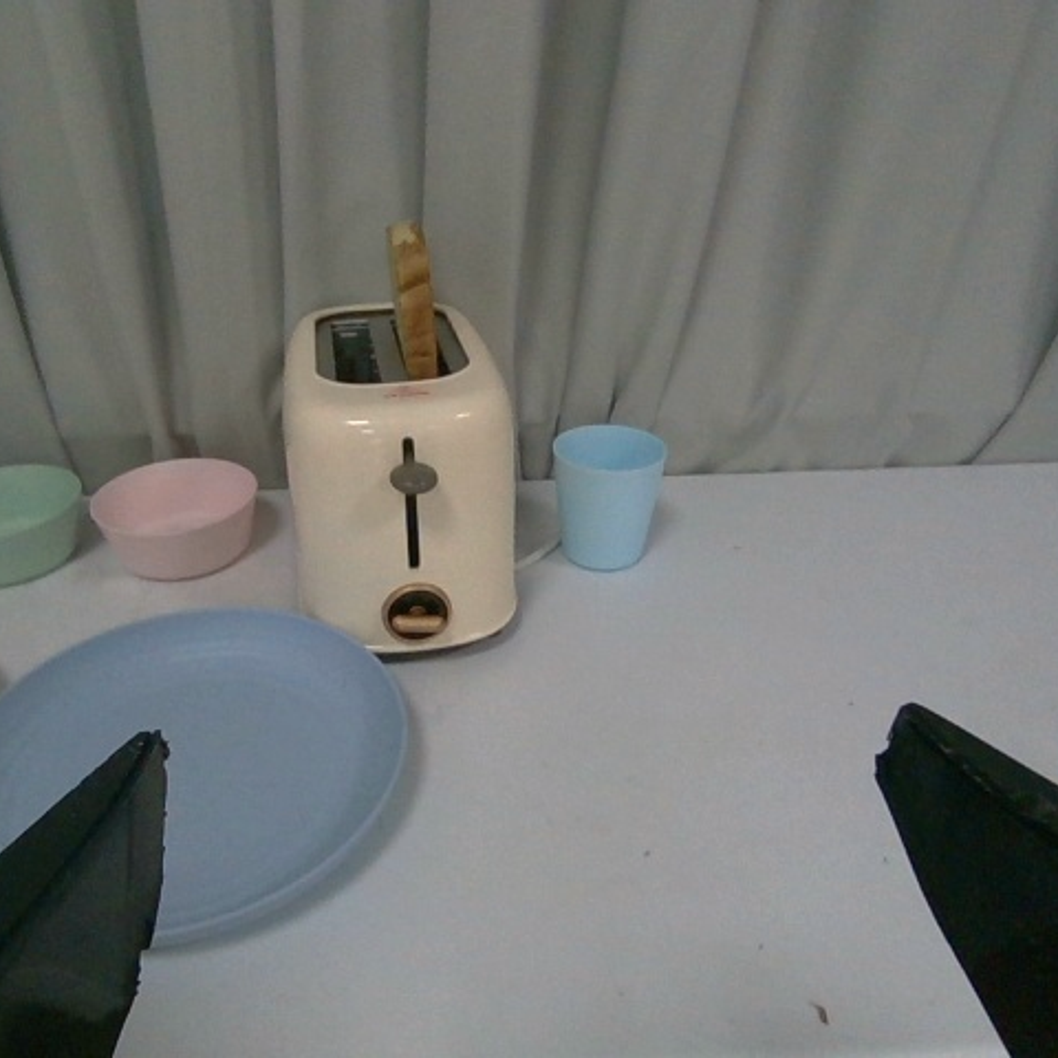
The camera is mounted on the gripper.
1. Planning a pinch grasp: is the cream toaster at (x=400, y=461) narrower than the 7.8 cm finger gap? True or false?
False
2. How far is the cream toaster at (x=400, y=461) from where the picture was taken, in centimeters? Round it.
46 cm
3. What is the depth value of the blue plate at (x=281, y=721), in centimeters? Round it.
49 cm
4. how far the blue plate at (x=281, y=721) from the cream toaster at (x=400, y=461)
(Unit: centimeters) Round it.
16 cm
